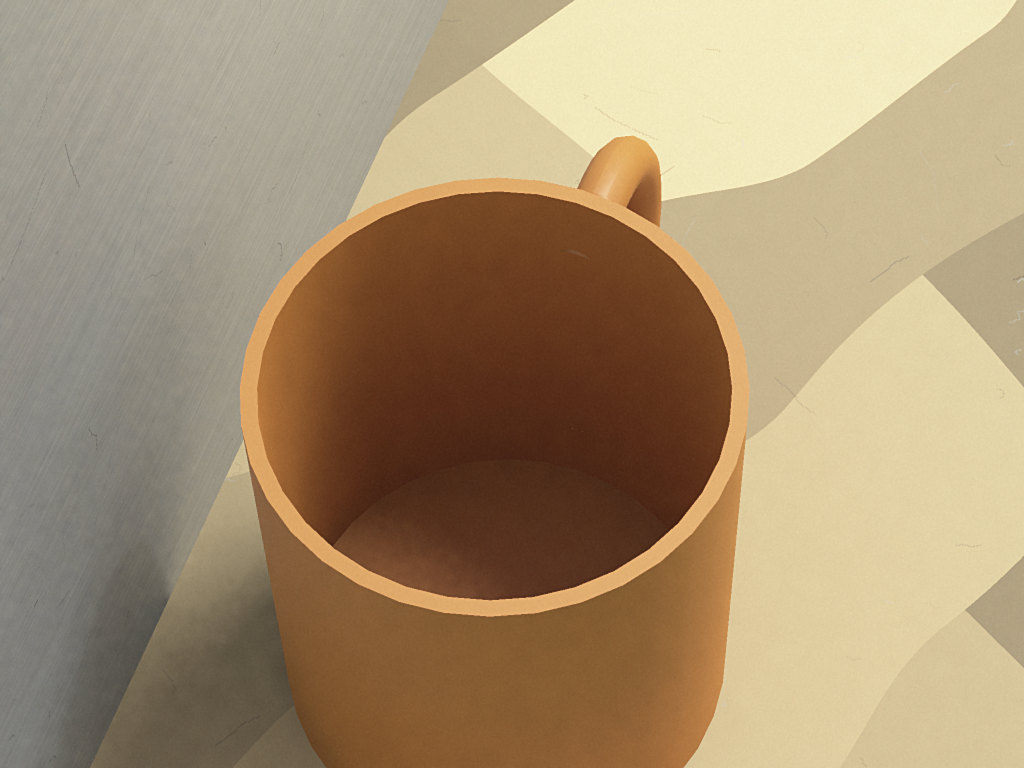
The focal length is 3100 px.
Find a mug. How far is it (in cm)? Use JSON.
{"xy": [500, 472], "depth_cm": 64.1}
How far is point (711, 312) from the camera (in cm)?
54.5
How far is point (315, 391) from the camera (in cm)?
58.2
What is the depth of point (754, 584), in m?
0.631
